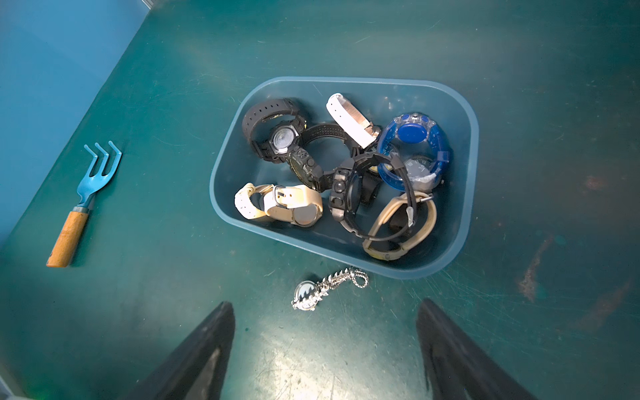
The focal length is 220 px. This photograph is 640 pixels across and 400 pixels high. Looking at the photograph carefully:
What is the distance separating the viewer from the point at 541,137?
22.8 cm

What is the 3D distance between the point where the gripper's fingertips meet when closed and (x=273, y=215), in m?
0.146

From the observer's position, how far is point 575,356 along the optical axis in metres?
0.174

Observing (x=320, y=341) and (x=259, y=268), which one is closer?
(x=320, y=341)

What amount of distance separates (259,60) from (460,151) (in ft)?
1.124

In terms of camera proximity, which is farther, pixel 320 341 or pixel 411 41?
pixel 411 41

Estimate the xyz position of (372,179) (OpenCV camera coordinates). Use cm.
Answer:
(5.8, -1.4, 24.4)

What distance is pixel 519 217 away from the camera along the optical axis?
0.211 m

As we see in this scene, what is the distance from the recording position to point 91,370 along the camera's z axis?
0.286m

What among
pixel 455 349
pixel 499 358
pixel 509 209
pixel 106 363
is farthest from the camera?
pixel 106 363

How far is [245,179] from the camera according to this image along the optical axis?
28.1 cm

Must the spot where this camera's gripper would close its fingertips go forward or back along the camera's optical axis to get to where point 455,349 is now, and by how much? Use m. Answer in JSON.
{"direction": "back", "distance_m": 0.026}

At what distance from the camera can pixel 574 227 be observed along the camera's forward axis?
198 millimetres

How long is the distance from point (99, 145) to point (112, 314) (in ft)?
0.954

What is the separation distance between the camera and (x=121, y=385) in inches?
10.57

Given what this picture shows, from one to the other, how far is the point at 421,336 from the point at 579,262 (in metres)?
0.203

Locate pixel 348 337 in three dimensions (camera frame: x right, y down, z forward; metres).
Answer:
(0.029, 0.132, 0.219)

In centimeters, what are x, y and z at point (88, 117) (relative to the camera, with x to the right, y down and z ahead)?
(-50.0, -15.3, 48.5)

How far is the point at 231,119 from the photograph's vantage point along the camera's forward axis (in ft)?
1.183

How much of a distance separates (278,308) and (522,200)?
267 millimetres

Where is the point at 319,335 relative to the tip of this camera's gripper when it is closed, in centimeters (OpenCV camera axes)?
(0.0, 8.4, 13.2)

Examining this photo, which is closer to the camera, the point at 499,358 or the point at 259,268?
the point at 499,358

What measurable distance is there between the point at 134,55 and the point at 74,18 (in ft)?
0.343

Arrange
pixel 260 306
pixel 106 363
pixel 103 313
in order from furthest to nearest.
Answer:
pixel 103 313 → pixel 106 363 → pixel 260 306

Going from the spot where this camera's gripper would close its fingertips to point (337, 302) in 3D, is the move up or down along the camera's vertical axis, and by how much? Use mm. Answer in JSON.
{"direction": "down", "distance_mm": 55}

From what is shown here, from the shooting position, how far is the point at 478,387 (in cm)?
6.0

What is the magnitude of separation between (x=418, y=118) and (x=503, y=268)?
0.152 meters
